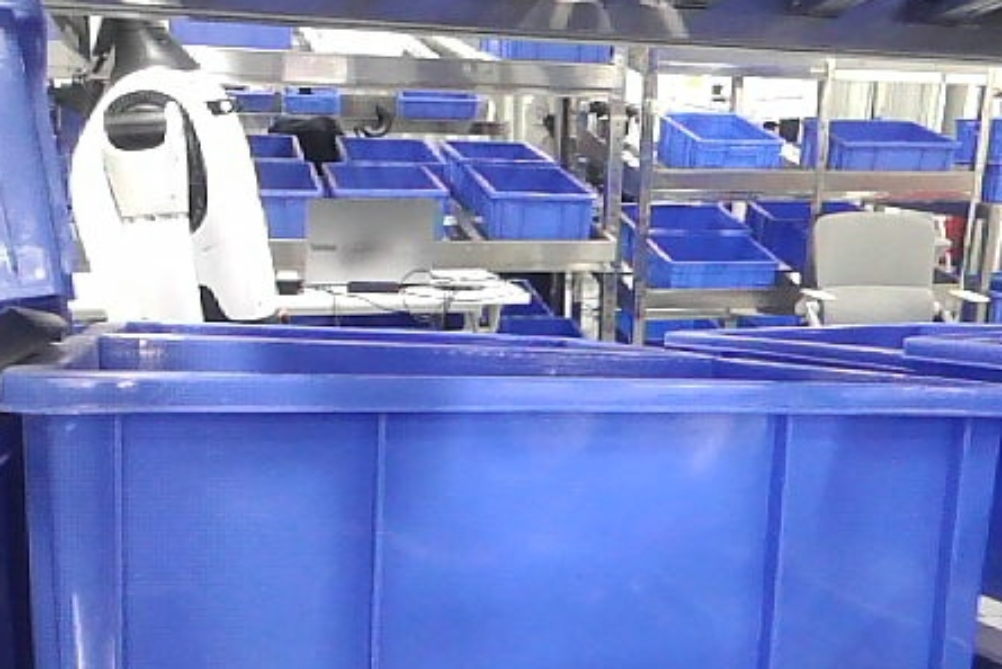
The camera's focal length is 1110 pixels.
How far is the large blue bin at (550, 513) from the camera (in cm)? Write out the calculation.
Physical span ≈ 46.4 cm
Edge pixels: (32, 575), (996, 461)
Apparent span = √((996 − 32)² + (575 − 461)²) = 971 px
Distance = focal length × physical span / apparent span = 1110 × 46.4 / 971 = 53.0 cm
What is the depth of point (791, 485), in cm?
54.3
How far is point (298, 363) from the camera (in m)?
0.815
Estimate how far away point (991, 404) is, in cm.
56.1
